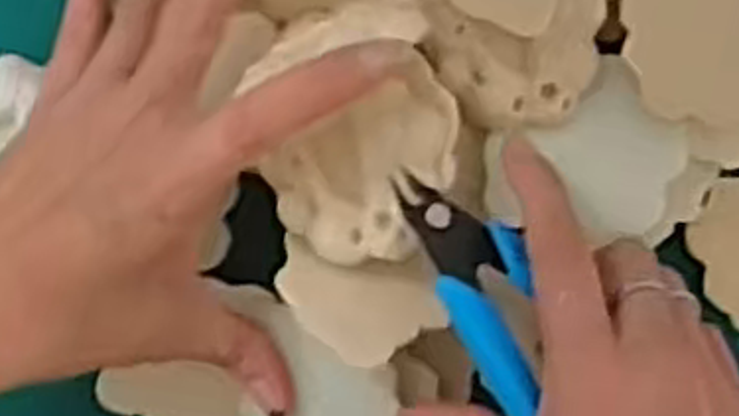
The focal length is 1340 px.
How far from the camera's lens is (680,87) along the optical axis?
426mm

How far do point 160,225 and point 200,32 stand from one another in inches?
2.31

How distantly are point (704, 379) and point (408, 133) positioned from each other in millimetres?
114

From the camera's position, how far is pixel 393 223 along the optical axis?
1.338 feet

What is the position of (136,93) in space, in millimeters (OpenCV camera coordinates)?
(-69, -34, 403)

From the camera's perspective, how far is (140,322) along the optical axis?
16.06 inches

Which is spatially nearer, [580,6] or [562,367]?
[562,367]

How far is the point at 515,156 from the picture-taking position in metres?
0.41

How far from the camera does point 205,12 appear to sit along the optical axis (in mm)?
403

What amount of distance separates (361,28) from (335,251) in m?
0.07

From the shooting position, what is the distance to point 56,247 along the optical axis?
390 millimetres

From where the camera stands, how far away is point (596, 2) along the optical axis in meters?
0.42

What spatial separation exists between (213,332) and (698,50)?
0.587 feet

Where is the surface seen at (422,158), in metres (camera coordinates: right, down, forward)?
(0.016, -0.015, 0.408)

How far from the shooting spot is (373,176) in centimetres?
41.0

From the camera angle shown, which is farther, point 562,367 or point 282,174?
point 282,174

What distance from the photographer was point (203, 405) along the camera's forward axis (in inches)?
17.80

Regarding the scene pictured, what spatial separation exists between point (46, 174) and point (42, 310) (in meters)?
0.04

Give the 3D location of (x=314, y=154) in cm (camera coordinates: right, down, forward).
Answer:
(-1.7, -1.6, 41.8)

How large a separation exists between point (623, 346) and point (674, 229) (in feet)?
0.28

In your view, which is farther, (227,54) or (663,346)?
(227,54)
